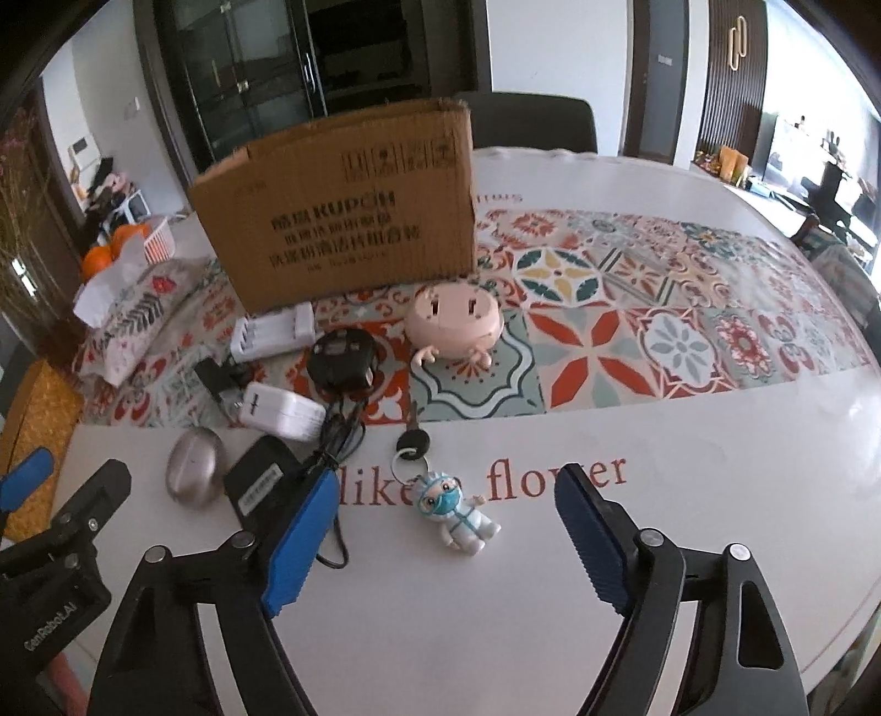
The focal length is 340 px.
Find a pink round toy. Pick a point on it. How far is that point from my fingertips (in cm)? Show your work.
Where the fingertips would meet: pixel (448, 472), depth ≈ 12.9 cm
Pink round toy: pixel (454, 321), depth ≈ 22.1 cm
Forward = object depth − fingertip depth = 22.1 − 12.9 = 9.2 cm
Right of the fingertips ≈ 0.5 cm
Down from the fingertips ≈ -7.4 cm
Distance = √(forward² + right² + down²) = √(9.2² + 0.5² + (-7.4)²) = 11.8 cm
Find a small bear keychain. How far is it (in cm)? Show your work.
Pixel: (439, 498)
Opposite edges: (421, 515), (460, 483)
Span in pixels = √((460 − 421)² + (515 − 483)²) = 50 px
Physical span ≈ 2.6 cm
Depth = focal length × physical span / span in pixels = 340 × 2.6 / 50 = 17.7 cm
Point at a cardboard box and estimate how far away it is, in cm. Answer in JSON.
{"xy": [359, 200], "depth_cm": 22.6}
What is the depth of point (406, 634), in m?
0.144
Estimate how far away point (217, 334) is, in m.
0.297
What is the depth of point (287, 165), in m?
0.191
